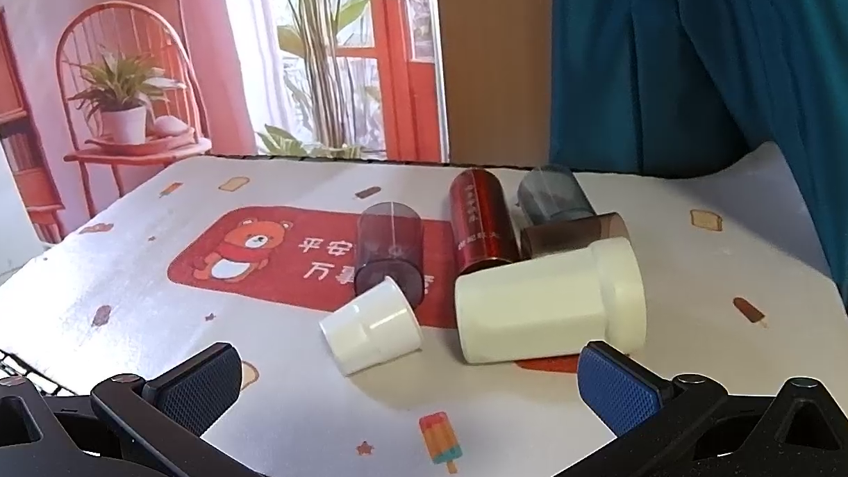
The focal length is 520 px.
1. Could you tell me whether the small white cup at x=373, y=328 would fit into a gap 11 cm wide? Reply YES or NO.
YES
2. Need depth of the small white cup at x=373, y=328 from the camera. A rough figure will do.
39 cm.
